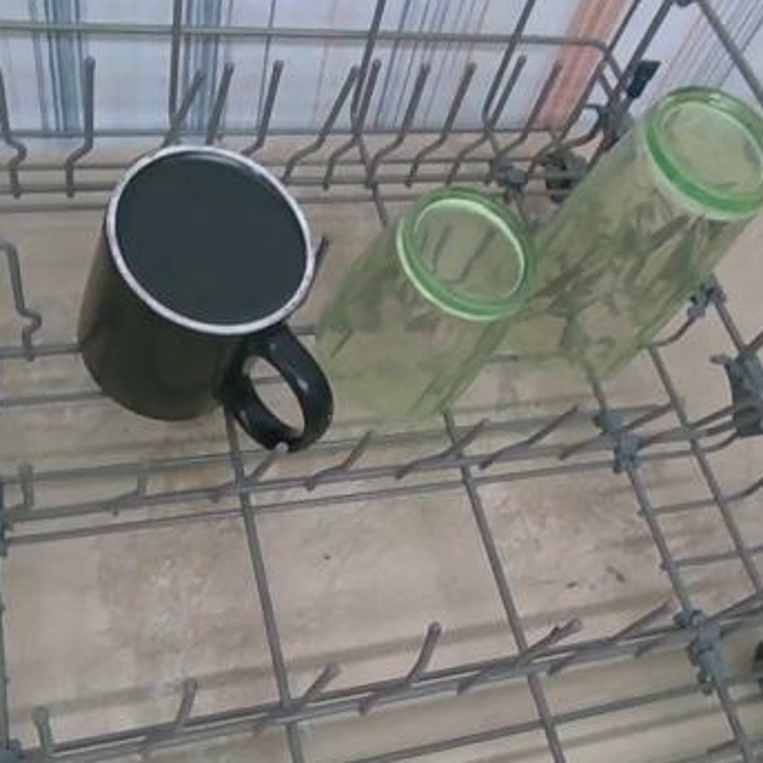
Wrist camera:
- Suppose two grippers wait at opposite side edges of the image. Which one, right or left, has the shorter reach to the black mug?
- left
- In a photo editor, should I drag the black mug right or left to bring it horizontally closer to the green tumbler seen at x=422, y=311?
- right
